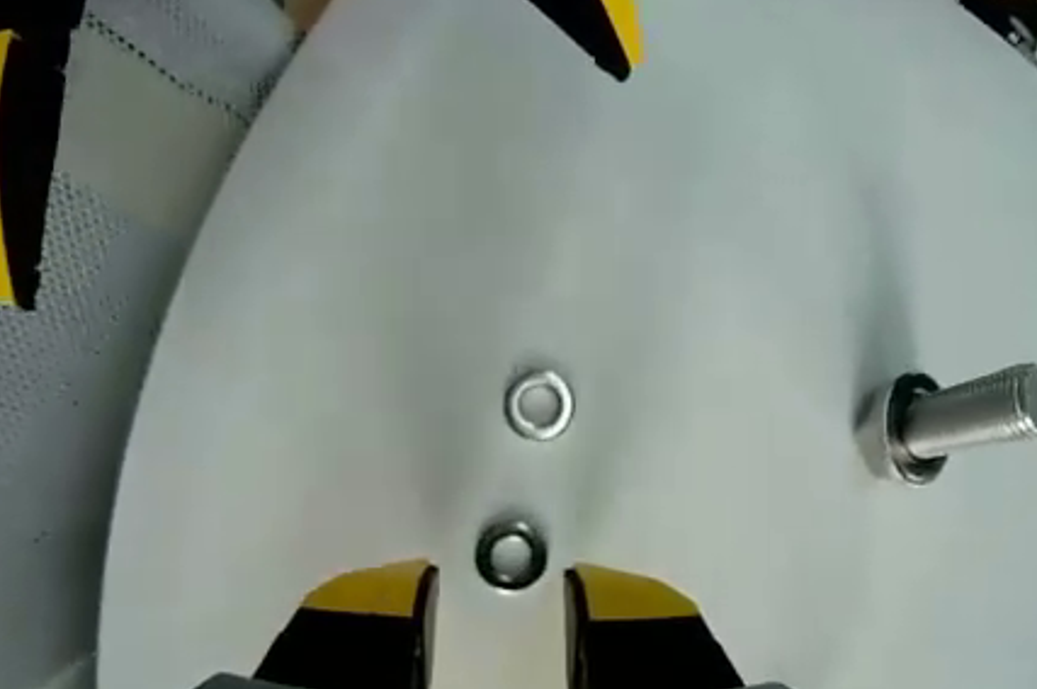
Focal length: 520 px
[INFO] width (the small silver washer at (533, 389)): 0.018 m
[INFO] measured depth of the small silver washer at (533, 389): 0.140 m
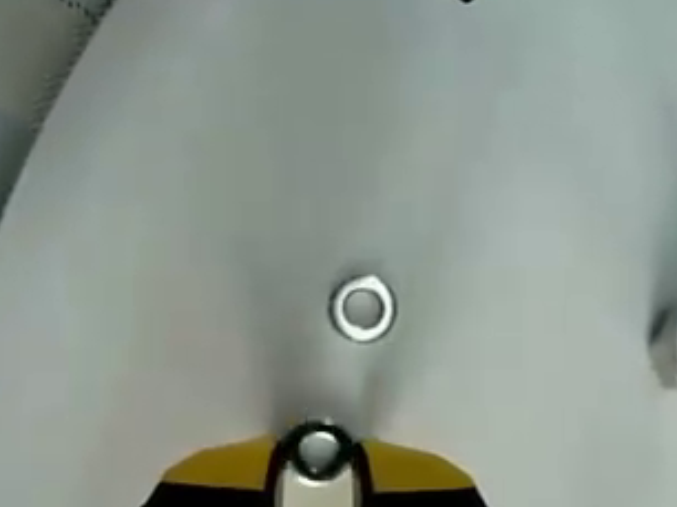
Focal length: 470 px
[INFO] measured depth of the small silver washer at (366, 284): 0.133 m
